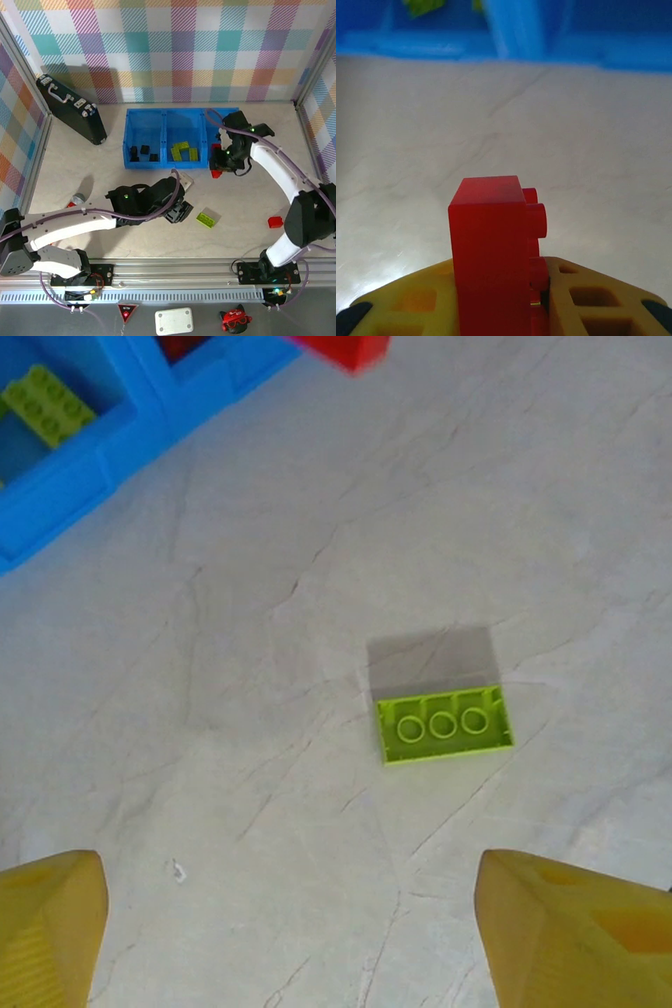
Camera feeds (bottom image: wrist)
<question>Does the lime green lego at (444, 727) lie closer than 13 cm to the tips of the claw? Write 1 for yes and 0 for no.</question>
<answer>0</answer>
